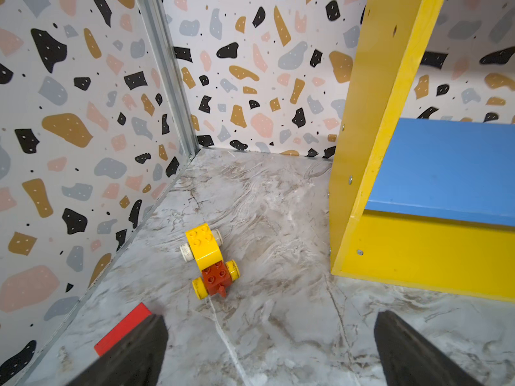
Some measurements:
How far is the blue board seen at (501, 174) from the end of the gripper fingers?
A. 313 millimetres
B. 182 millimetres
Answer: A.
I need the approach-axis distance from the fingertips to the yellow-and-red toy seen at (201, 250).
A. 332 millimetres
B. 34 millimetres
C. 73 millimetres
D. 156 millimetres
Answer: D.
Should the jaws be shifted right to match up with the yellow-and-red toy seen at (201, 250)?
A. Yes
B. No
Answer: B.
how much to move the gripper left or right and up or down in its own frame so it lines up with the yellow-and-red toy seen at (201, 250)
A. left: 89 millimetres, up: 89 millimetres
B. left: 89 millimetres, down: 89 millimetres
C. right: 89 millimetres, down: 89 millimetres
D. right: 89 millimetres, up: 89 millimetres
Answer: B.
